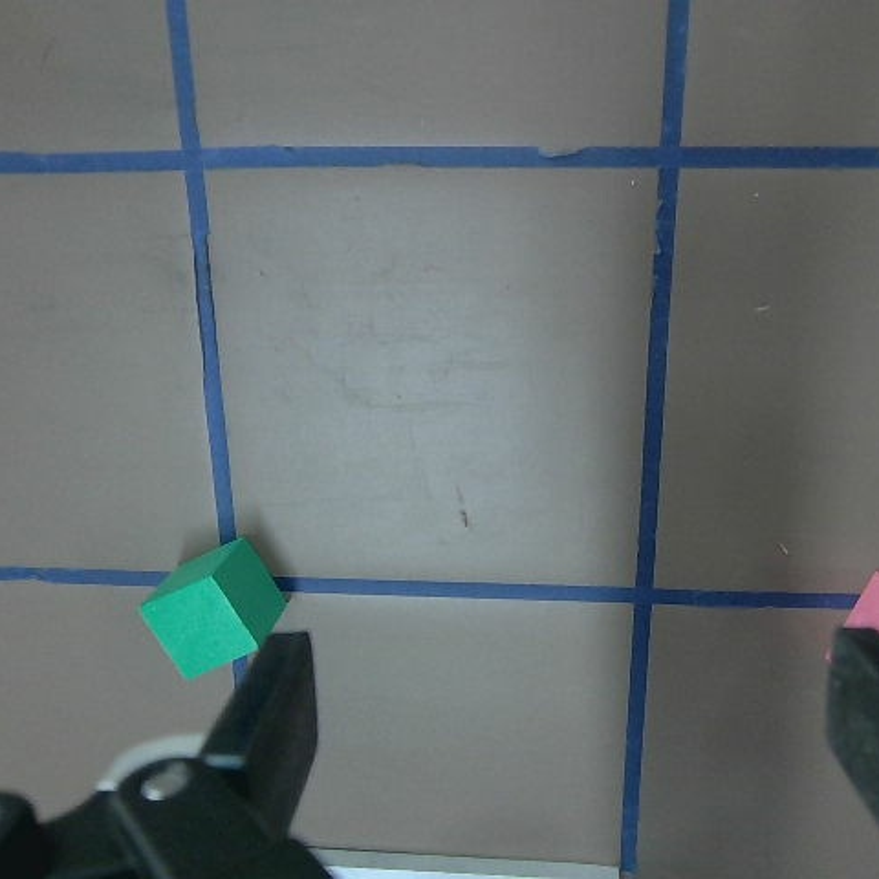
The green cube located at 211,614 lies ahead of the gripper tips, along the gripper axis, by 0.269 m.
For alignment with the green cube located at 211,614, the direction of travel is left.
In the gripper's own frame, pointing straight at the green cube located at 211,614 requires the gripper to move down.
